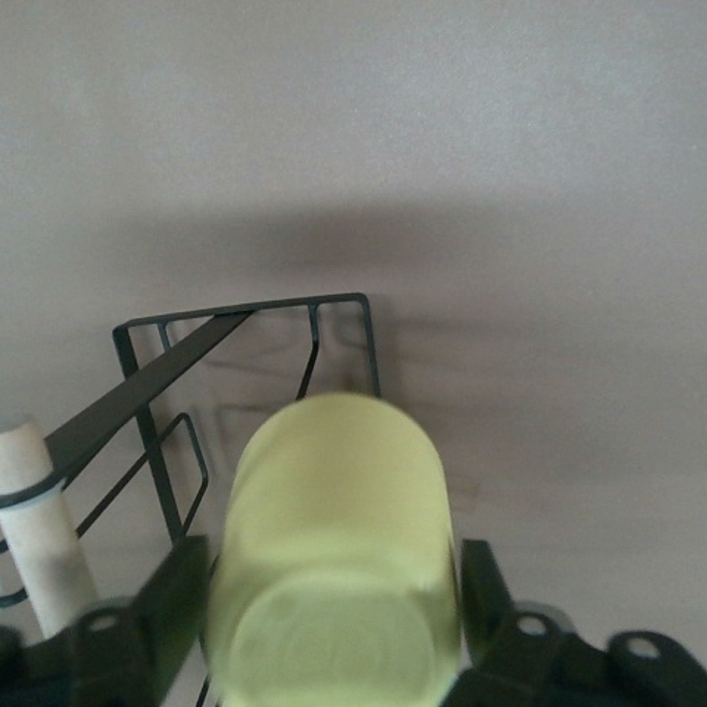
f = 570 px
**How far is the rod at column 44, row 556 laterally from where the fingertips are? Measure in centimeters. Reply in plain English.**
Laterally, the rod at column 44, row 556 lies away from the gripper tips by 6cm left.

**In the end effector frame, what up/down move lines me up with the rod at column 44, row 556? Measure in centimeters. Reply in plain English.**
In the gripper frame, the vertical correction needed to align with the rod at column 44, row 556 is 2cm up.

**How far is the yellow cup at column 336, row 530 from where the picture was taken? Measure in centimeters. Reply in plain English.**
Measured from the camera, the yellow cup at column 336, row 530 is 13cm away.

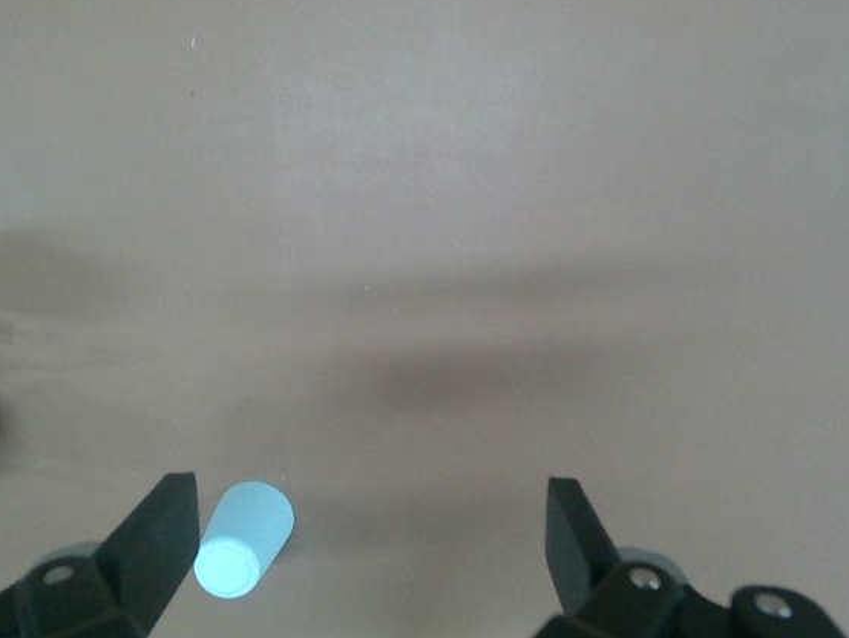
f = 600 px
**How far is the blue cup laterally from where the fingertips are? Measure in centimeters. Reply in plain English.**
Laterally, the blue cup lies away from the gripper tips by 13cm left.

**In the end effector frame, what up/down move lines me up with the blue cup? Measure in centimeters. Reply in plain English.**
In the gripper frame, the vertical correction needed to align with the blue cup is 20cm down.

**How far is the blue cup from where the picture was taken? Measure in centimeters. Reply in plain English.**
Measured from the camera, the blue cup is 50cm away.

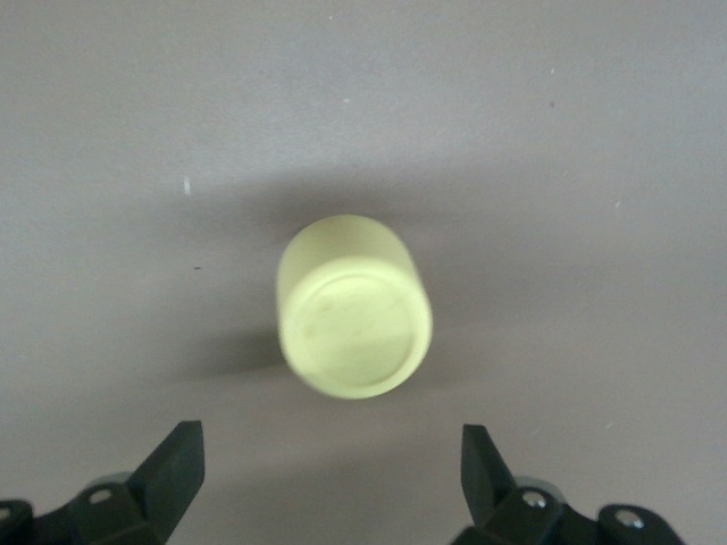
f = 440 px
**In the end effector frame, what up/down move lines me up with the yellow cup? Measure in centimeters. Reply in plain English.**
In the gripper frame, the vertical correction needed to align with the yellow cup is 5cm up.

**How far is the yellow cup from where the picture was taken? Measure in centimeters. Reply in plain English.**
Measured from the camera, the yellow cup is 16cm away.

